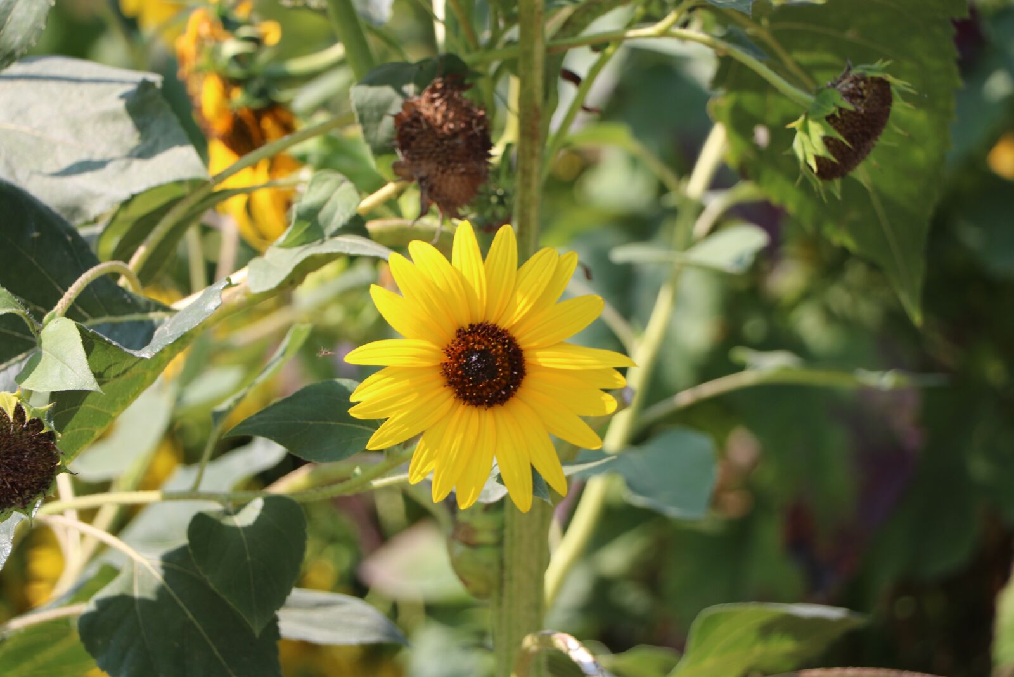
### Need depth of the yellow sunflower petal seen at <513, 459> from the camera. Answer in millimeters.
460 millimeters

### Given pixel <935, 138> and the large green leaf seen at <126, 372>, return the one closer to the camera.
the large green leaf seen at <126, 372>

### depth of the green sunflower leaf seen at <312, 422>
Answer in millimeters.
485 millimeters

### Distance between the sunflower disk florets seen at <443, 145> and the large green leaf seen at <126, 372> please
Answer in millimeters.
125 millimeters

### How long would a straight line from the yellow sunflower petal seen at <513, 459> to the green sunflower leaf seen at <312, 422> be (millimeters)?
69 millimeters

